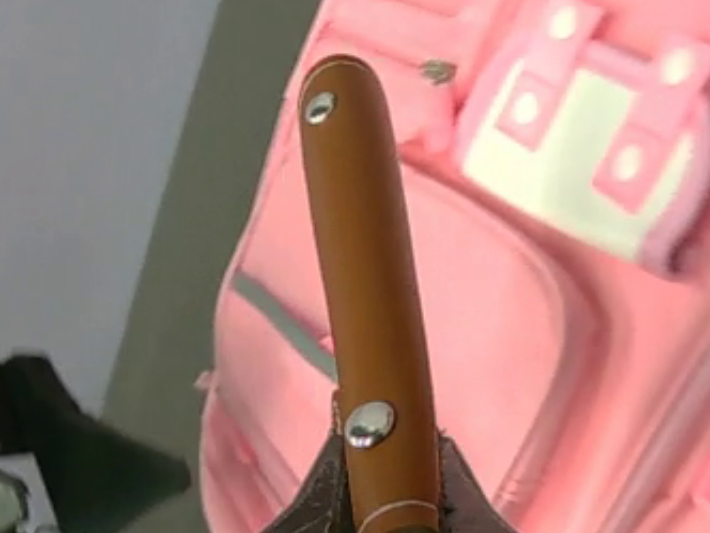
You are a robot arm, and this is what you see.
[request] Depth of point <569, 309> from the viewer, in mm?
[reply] 279
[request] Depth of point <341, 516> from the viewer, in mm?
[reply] 103
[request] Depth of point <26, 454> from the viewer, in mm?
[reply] 409
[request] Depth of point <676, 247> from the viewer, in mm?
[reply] 260
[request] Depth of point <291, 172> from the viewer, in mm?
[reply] 433
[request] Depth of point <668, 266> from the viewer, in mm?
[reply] 261
